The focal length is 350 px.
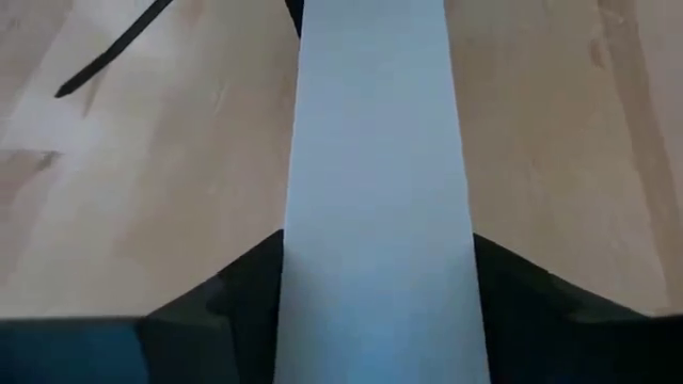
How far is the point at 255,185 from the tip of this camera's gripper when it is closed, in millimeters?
77

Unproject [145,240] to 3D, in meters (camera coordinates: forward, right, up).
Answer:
(0.157, -0.089, -0.022)

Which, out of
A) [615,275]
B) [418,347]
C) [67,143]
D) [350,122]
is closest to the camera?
[418,347]

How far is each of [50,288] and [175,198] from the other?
65 mm

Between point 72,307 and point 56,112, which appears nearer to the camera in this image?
point 72,307

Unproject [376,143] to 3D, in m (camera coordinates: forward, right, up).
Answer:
(0.101, 0.010, 0.014)

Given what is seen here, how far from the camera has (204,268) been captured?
149 millimetres

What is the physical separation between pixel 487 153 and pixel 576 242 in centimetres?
5.1

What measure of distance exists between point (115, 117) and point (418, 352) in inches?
7.70

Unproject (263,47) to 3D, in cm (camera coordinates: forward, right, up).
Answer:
(19.9, -4.5, 8.4)

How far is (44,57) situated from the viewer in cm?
21.5

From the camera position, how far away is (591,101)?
162 millimetres

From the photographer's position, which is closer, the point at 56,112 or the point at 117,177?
the point at 117,177

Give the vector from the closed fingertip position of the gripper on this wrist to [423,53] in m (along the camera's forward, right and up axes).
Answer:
(0.007, 0.017, 0.065)

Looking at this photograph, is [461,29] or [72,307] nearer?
[72,307]

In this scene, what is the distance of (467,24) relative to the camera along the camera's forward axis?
7.50 inches

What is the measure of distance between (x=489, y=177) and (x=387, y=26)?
78mm

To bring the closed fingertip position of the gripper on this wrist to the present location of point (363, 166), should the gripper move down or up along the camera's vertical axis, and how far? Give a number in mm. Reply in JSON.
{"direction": "up", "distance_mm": 26}

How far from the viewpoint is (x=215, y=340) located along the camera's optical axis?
55 mm

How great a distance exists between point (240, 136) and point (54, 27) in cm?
16.7

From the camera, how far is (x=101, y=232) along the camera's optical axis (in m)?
0.161

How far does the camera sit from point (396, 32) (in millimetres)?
120

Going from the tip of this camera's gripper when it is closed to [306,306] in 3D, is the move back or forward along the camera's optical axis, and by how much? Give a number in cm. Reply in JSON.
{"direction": "back", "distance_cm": 2.6}

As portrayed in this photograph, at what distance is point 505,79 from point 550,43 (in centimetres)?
3.5

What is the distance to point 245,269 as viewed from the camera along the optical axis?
0.253ft

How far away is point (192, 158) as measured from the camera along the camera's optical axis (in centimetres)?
17.3

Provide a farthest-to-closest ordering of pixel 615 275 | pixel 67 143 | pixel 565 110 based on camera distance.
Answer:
1. pixel 67 143
2. pixel 565 110
3. pixel 615 275
